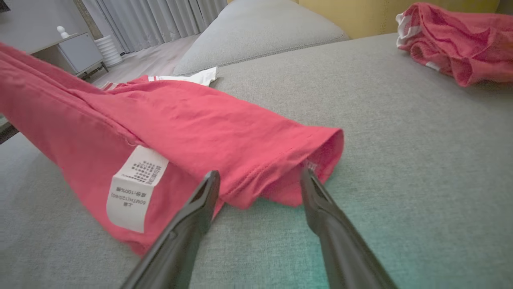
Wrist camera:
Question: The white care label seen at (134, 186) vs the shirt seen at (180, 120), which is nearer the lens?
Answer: The white care label.

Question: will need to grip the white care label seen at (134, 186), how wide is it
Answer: 2.8 cm.

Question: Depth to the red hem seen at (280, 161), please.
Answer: 13.4 cm.

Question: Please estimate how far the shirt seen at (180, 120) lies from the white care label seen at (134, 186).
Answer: 7.8 cm.

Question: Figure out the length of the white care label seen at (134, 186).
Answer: 5.9 cm.

